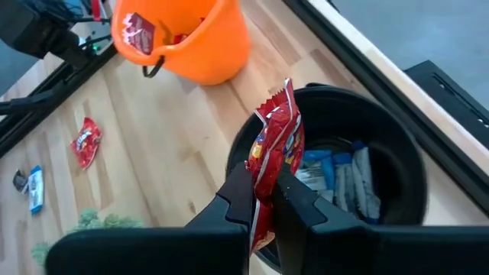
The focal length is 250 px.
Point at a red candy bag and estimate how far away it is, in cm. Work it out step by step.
Location: (84, 145)
Opposite edges: (77, 160), (96, 125)
Size in pixels = sqrt((96 - 77)**2 + (160 - 125)**2) = 40 px
True size ~ 7.7 cm
Depth = focal length * true size / size in pixels = 250 * 7.7 / 40 = 48.1 cm
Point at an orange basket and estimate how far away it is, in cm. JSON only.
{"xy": [153, 23], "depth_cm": 35.5}
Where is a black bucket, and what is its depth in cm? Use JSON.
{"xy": [344, 118], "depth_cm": 23.7}
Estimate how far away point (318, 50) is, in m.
0.335
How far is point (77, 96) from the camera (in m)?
0.527
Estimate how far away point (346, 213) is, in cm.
6.6
